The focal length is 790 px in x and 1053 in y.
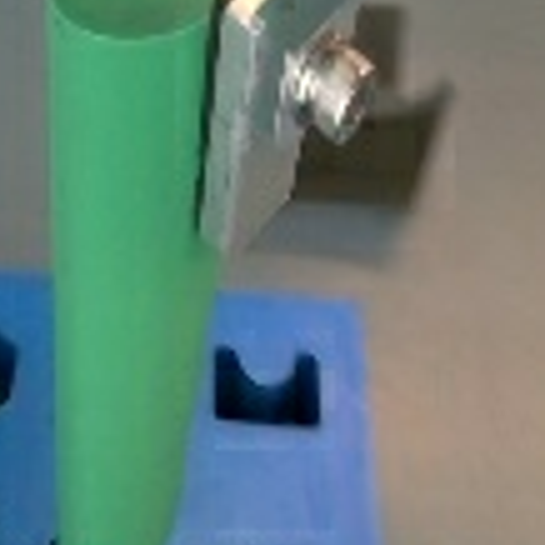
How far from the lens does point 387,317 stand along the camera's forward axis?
0.471 m

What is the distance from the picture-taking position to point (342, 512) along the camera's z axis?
355mm

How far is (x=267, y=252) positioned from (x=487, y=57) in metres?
0.216

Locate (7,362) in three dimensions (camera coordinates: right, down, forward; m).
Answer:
(-0.133, 0.034, 0.379)

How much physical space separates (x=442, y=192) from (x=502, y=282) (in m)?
0.058

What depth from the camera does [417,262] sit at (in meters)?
0.494

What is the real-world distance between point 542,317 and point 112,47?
419 mm

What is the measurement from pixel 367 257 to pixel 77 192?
373 mm

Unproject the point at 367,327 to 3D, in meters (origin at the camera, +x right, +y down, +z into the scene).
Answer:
(0.052, 0.024, 0.466)

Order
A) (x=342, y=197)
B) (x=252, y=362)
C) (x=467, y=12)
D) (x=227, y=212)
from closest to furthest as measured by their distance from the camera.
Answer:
1. (x=227, y=212)
2. (x=252, y=362)
3. (x=342, y=197)
4. (x=467, y=12)

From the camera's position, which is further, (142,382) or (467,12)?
(467,12)

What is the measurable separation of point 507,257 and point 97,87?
0.426 meters

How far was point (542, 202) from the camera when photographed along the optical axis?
531 millimetres

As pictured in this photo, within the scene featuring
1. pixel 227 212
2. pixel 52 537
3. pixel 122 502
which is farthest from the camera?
pixel 52 537

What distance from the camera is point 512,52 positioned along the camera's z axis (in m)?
0.599

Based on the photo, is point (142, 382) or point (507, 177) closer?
point (142, 382)

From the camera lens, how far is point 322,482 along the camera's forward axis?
0.360m

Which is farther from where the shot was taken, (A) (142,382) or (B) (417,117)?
(B) (417,117)

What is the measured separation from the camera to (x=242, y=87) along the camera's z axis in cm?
11.0

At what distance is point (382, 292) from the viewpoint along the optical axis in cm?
47.9

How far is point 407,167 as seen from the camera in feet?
1.610

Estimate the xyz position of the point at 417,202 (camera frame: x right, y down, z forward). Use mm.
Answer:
(88, -33, 516)

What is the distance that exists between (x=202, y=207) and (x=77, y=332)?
38 mm
